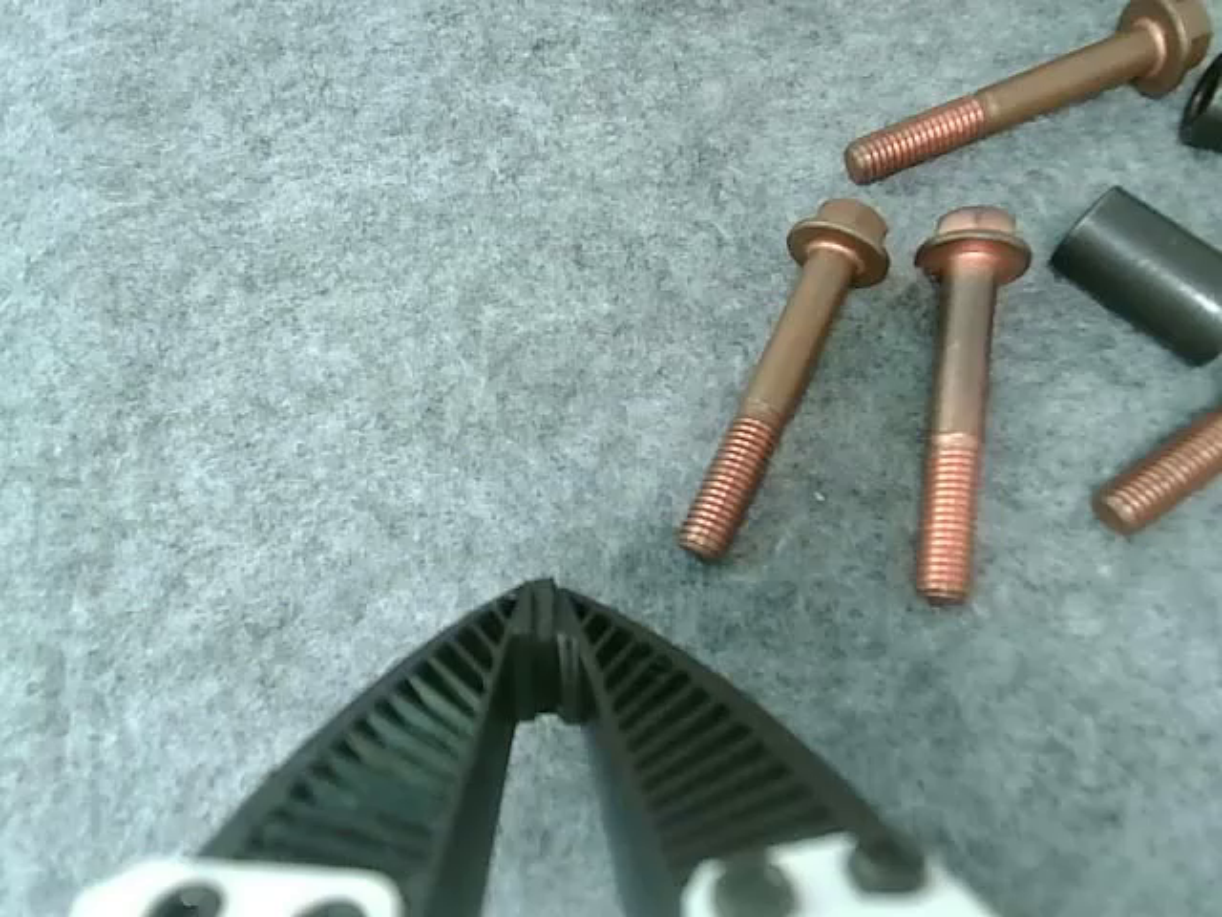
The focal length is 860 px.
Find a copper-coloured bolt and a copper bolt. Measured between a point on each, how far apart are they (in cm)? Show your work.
Copper-coloured bolt: at (974, 253), depth ≈ 16.3 cm
Copper bolt: at (837, 249), depth ≈ 16.8 cm
Gap in the image plane ≈ 2.5 cm
Depth gap = 16.8 - 16.3 = 0.5 cm
Total distance = √(gap in the image plane² + depth gap²) = √(2.5² + 0.5²) = 2.5 cm
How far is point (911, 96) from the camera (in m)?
0.19
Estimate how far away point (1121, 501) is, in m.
0.15
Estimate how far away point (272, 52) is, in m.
0.22
